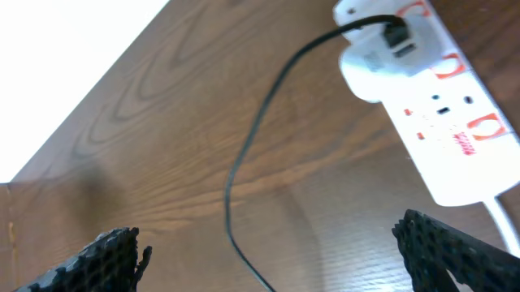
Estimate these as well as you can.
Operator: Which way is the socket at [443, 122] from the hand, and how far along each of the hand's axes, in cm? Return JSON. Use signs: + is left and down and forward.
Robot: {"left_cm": -14, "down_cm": 0, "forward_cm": 12}
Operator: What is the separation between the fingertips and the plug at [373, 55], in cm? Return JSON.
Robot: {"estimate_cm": 17}
